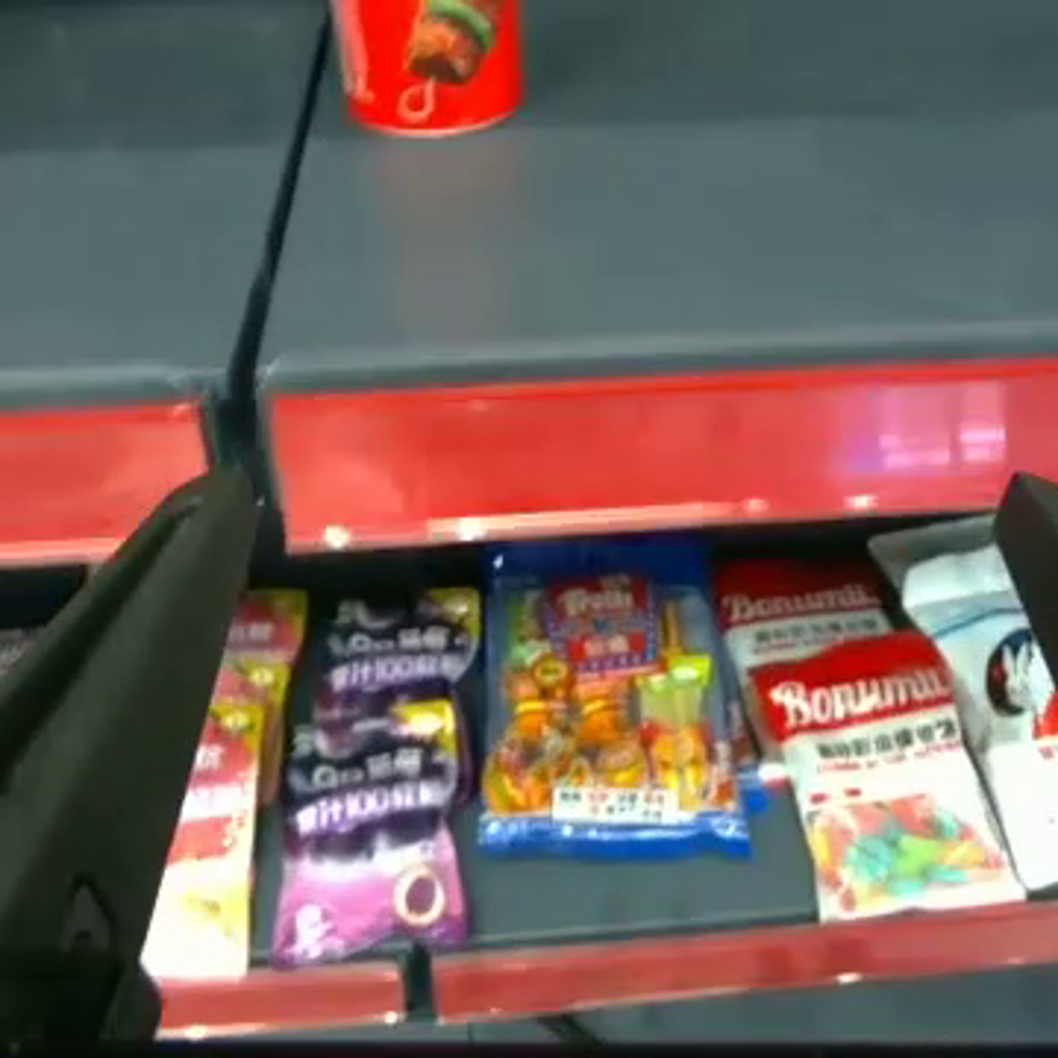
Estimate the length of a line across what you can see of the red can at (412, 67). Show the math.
True size ≈ 6.4 cm
Edge pixels: (342, 67), (518, 67)
Size in pixels = 518 - 342 = 176 px
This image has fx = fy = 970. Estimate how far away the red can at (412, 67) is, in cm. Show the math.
Depth = focal length * true size / size in pixels = 970 * 6.4 / 176 = 35.3 cm
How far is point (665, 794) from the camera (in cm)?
58.8
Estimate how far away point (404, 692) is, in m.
0.654
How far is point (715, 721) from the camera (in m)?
0.625
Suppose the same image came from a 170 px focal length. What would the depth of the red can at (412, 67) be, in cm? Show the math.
Depth = focal length * true size / size in pixels = 170 * 6.4 / 176 = 6.2 cm
